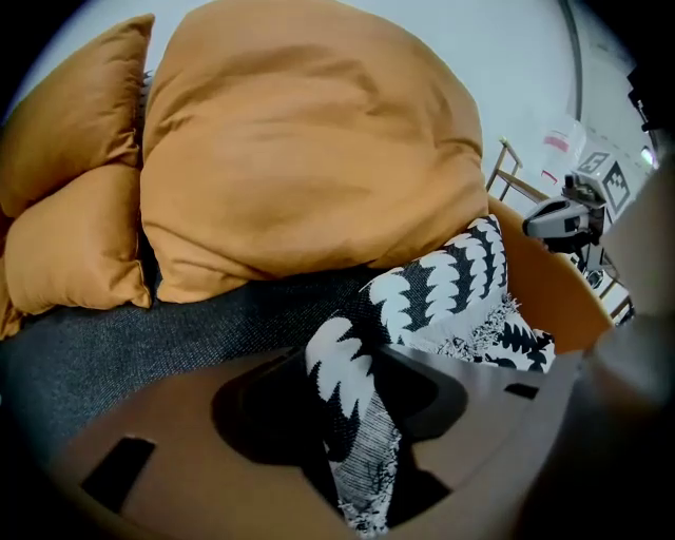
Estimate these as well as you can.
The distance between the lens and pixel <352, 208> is 13.0cm.
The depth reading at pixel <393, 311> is 11.8cm.
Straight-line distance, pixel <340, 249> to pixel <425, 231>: 11.0cm.
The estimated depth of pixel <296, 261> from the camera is 12.7cm.
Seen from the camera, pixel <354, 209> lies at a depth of 13.1cm.
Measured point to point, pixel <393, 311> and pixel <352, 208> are 9.1cm apart.
